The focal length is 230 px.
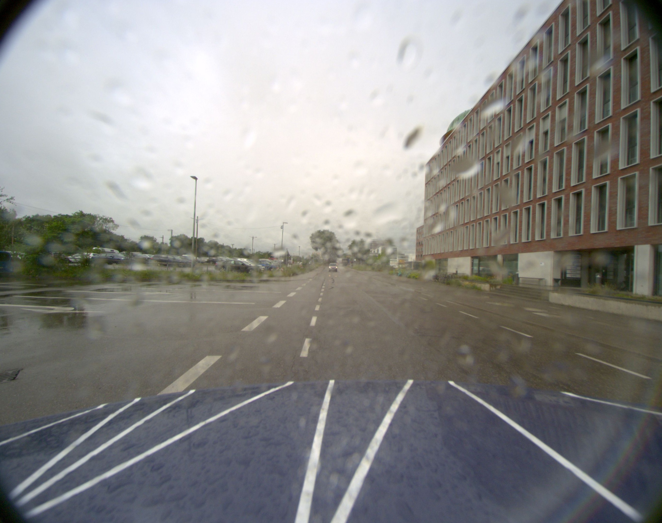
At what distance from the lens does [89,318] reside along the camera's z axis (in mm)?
6756

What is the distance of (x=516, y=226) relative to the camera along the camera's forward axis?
20963mm

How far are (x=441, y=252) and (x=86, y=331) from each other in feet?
127

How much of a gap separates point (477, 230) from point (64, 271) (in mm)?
38291

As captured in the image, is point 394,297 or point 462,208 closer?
point 394,297

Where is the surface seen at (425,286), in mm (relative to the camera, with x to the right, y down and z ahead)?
(7986, 1932, 19851)

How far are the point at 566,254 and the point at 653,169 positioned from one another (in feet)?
21.5

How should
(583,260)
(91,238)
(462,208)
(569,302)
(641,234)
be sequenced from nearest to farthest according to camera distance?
(569,302) → (641,234) → (583,260) → (91,238) → (462,208)

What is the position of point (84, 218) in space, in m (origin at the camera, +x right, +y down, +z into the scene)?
(-18.82, -3.45, 17.69)

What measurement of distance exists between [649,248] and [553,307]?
6.30m

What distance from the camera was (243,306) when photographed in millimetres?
9096

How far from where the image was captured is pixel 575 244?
1537 cm

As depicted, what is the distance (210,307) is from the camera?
8.76m

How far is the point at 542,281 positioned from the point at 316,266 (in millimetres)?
46072

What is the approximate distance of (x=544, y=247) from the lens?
17.8 metres

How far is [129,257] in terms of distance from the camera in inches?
1074

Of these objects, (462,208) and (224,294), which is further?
(462,208)

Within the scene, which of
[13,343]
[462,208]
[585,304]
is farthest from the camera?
[462,208]

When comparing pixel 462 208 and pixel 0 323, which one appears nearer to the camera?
pixel 0 323

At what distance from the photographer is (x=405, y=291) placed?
619 inches

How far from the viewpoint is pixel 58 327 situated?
18.9ft

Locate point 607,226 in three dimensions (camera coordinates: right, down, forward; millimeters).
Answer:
(15984, -2179, 13500)

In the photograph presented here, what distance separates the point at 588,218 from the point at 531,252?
4.80 metres
